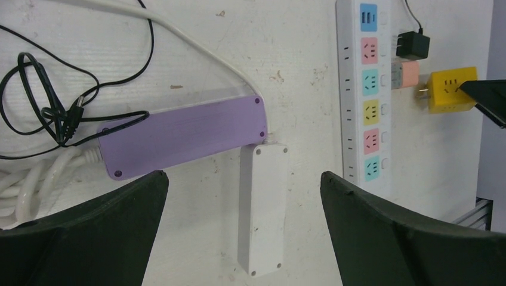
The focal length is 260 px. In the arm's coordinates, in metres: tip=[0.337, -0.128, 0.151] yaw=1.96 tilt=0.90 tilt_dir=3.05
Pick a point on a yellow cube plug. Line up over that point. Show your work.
Yellow cube plug: at (449, 99)
Where the gripper would land: (190, 152)
Error right in the picture ≈ 0.422 m
Error up in the picture ≈ 0.062 m
Picture right, in the arm's axes = (cos(yaw), sin(yaw)) = (cos(1.96), sin(1.96)) = (-0.379, 0.925)
Picture up, in the arm's axes = (-sin(yaw), cos(yaw)) = (-0.925, -0.379)
Move = error right × picture right + error up × picture up = 0.422 × (-0.379, 0.925) + 0.062 × (-0.925, -0.379) = (-0.217, 0.367) m
Target = tip + move = (0.337, -0.128) + (-0.217, 0.367) = (0.120, 0.239) m
Distance to move = √((-0.217)² + 0.367²) = 0.426 m
Lined up before the move (within 0.02 m)? 0.426 ≥ 0.02, so no
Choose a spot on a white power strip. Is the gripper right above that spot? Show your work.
White power strip: at (363, 15)
Where the gripper would land: (190, 152)
Error right in the picture ≈ 0.231 m
Error up in the picture ≈ 0.165 m
Picture right, in the arm's axes = (cos(yaw), sin(yaw)) = (cos(1.96), sin(1.96)) = (-0.379, 0.925)
Picture up, in the arm's axes = (-sin(yaw), cos(yaw)) = (-0.925, -0.379)
Move = error right × picture right + error up × picture up = 0.231 × (-0.379, 0.925) + 0.165 × (-0.925, -0.379) = (-0.240, 0.151) m
Target = tip + move = (0.337, -0.128) + (-0.240, 0.151) = (0.097, 0.023) m
Distance to move = √((-0.240)² + 0.151²) = 0.284 m
Lined up (within 0.02 m)? 0.284 ≥ 0.02, so no
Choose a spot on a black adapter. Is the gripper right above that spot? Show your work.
Black adapter: at (413, 43)
Where the gripper would land: (190, 152)
Error right in the picture ≈ 0.357 m
Error up in the picture ≈ 0.148 m
Picture right, in the arm's axes = (cos(yaw), sin(yaw)) = (cos(1.96), sin(1.96)) = (-0.379, 0.925)
Picture up, in the arm's axes = (-sin(yaw), cos(yaw)) = (-0.925, -0.379)
Move = error right × picture right + error up × picture up = 0.357 × (-0.379, 0.925) + 0.148 × (-0.925, -0.379) = (-0.272, 0.274) m
Target = tip + move = (0.337, -0.128) + (-0.272, 0.274) = (0.065, 0.146) m
Distance to move = √((-0.272)² + 0.274²) = 0.386 m
Lined up (within 0.02 m)? 0.386 ≥ 0.02, so no
